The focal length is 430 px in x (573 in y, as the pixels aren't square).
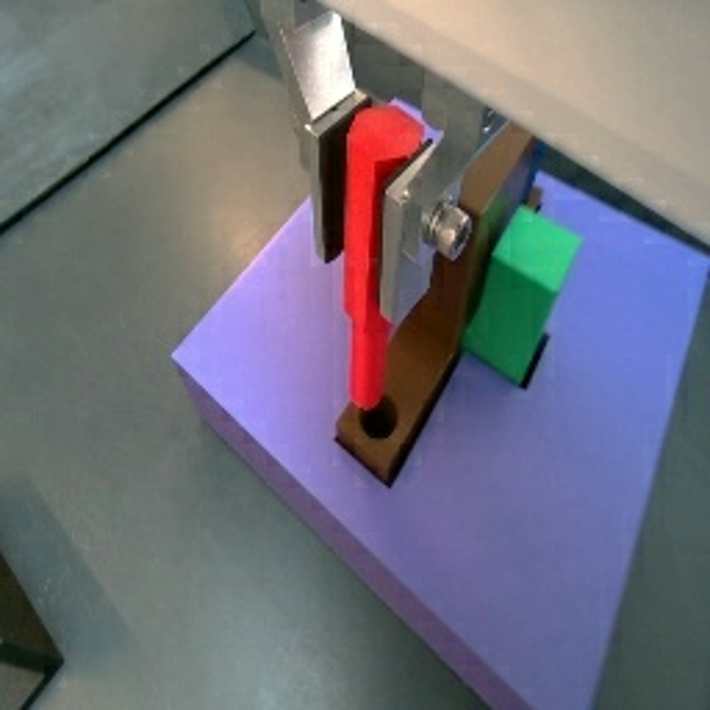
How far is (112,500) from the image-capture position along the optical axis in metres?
0.262

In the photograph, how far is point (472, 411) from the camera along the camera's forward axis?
8.69 inches

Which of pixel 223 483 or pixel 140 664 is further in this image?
pixel 223 483

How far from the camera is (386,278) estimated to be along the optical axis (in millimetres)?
132

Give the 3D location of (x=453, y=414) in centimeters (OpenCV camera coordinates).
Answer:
(5.4, 2.3, 22.1)

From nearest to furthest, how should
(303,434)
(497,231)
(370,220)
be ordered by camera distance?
(370,220) → (497,231) → (303,434)

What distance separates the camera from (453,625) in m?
0.178

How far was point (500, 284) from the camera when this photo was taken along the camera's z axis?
198 mm

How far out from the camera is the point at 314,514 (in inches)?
8.79

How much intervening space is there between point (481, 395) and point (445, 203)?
5.06 inches

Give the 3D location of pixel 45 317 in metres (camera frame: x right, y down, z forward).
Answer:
(-0.229, -0.021, 0.325)

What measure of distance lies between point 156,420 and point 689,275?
338 mm

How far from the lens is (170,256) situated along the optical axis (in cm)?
34.9

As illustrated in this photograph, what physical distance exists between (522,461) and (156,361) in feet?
0.796

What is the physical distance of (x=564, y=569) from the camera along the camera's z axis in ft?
0.611

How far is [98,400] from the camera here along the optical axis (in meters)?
0.293

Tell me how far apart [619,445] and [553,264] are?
8.0cm

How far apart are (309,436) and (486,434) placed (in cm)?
8.9

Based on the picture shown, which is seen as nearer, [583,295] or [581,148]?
[581,148]

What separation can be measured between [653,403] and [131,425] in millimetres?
306

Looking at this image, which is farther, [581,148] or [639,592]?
[639,592]

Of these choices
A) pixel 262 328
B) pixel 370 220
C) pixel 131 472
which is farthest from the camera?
pixel 131 472

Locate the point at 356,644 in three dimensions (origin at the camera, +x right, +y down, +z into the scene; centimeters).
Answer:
(0.5, 11.4, 22.5)
